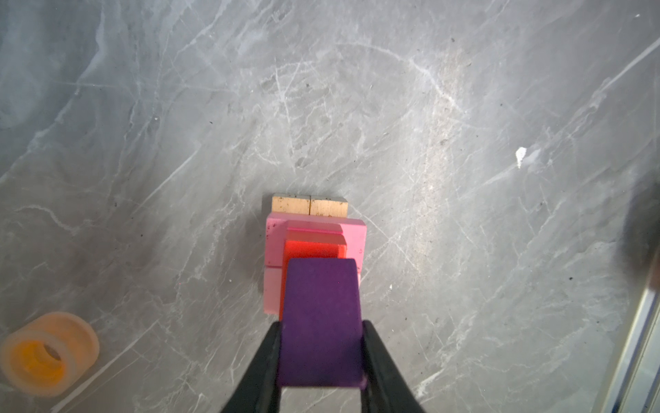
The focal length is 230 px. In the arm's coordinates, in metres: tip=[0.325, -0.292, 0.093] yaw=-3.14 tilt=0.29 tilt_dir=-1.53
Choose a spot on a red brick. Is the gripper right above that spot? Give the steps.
Red brick: at (314, 249)
Spot straight below the gripper: (319, 336)
Error right in the image ≈ -0.003 m
Error up in the image ≈ 0.028 m
Image right, in the arm's axes = (cos(yaw), sin(yaw)) = (cos(-3.14), sin(-3.14)) = (-1.000, -0.002)
Image up, in the arm's axes = (-sin(yaw), cos(yaw)) = (0.002, -1.000)
Move = error right * image right + error up * image up = -0.003 * (-1.000, -0.002) + 0.028 * (0.002, -1.000) = (0.003, -0.028) m
Target = tip + move = (0.325, -0.292) + (0.003, -0.028) = (0.328, -0.320) m
Distance to move = sqrt(0.003^2 + (-0.028)^2) = 0.028 m
Lined up (within 0.02 m)? 0.028 >= 0.02, so no
